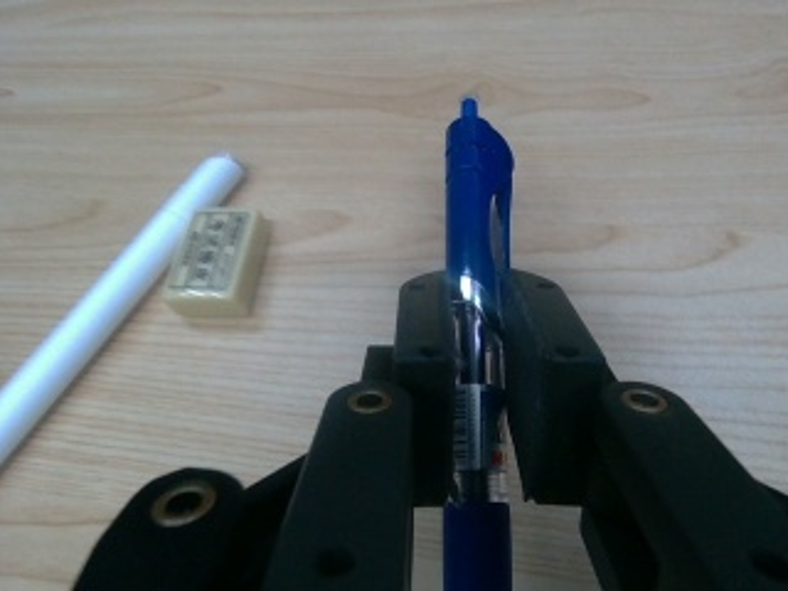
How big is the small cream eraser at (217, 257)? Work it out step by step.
Real size: about 3.4 cm
Edges: (202, 317), (231, 207)
Size in the image = sqrt((231 - 202)^2 + (317 - 207)^2) = 114 px
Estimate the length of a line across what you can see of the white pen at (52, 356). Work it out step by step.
Real size: about 1.3 cm
Edges: (39, 345), (74, 375)
Size in the image = sqrt((74 - 39)^2 + (375 - 345)^2) = 46 px
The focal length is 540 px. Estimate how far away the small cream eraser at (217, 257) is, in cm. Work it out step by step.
Distance from the camera = focal length * real size / size in the image = 540 * 3.4 / 114 = 16.1 cm
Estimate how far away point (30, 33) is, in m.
0.253
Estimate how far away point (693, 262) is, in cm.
15.1
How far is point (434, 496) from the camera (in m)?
0.081
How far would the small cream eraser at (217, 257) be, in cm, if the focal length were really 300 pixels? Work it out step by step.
Distance from the camera = focal length * real size / size in the image = 300 * 3.4 / 114 = 8.9 cm
